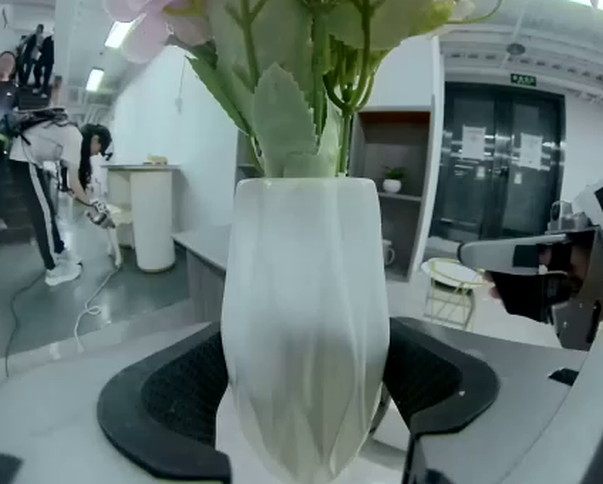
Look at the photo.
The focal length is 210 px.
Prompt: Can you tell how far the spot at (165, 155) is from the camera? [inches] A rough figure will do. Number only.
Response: 68

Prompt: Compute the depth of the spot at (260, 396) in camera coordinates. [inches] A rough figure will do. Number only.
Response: 3

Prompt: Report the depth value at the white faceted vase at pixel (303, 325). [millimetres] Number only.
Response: 63

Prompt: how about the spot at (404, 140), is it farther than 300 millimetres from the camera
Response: Yes.

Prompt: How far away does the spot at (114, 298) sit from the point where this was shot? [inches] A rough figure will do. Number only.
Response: 39

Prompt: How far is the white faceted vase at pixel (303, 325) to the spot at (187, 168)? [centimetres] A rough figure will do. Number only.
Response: 184

